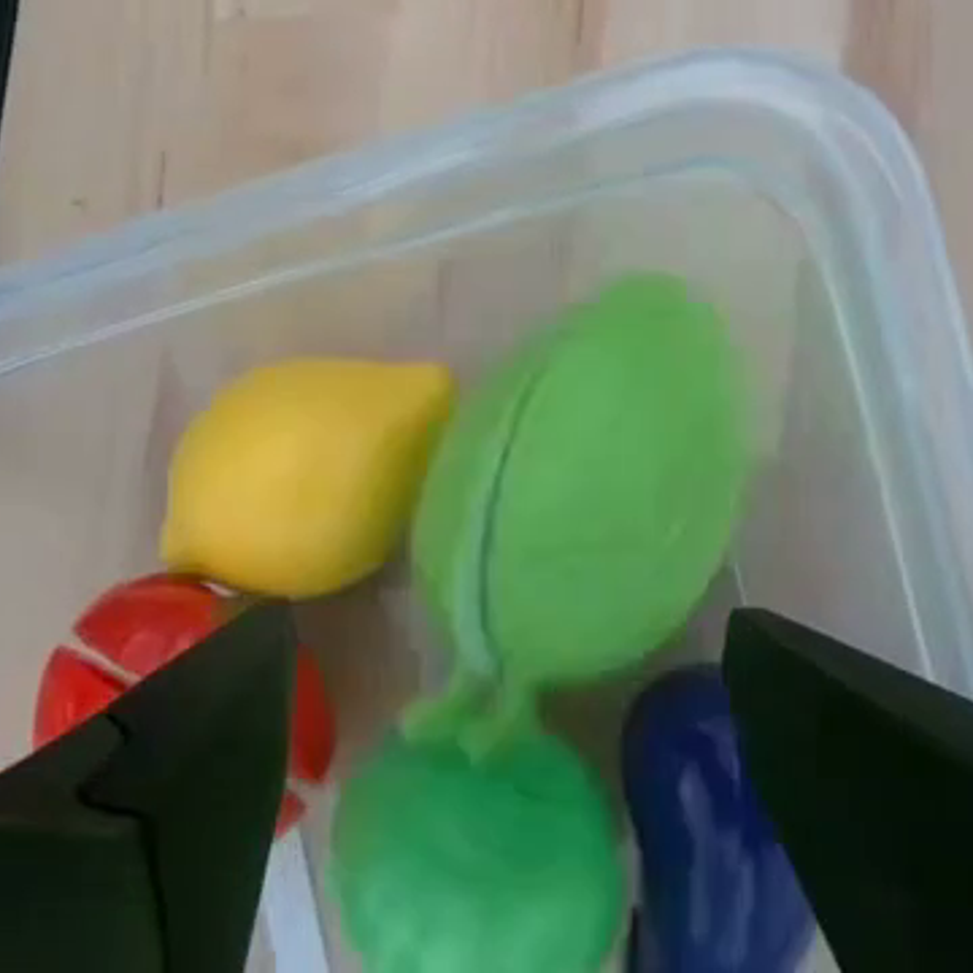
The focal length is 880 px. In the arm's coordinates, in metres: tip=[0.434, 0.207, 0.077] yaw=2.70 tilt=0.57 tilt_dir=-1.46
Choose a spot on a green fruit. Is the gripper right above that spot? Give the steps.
Green fruit: at (477, 887)
Going straight down, the gripper lands at: (527, 638)
Offset right in the picture ≈ -0.008 m
Offset up in the picture ≈ -0.036 m
Picture right, in the arm's axes = (cos(yaw), sin(yaw)) = (cos(2.70), sin(2.70)) = (-0.904, 0.427)
Picture up, in the arm's axes = (-sin(yaw), cos(yaw)) = (-0.427, -0.904)
Move = offset right * picture right + offset up * picture up = -0.008 * (-0.904, 0.427) + (-0.036) * (-0.427, -0.904) = (0.023, 0.029) m
Target = tip + move = (0.434, 0.207) + (0.023, 0.029) = (0.457, 0.236) m
Distance to move = sqrt(0.023^2 + 0.029^2) = 0.037 m
Lined up (within 0.02 m)? 0.037 >= 0.02, so no
